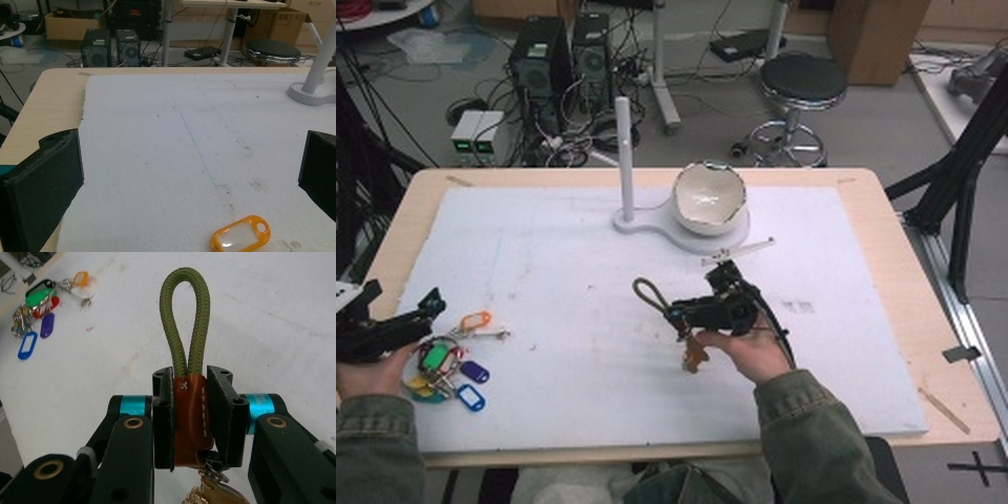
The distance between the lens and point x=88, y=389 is 24 cm.
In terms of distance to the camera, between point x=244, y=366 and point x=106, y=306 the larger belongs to point x=106, y=306.
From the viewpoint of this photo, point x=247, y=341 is 20 cm away.
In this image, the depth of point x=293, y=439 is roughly 6 cm.
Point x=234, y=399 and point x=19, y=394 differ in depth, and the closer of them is point x=234, y=399.
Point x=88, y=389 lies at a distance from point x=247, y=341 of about 16 cm.
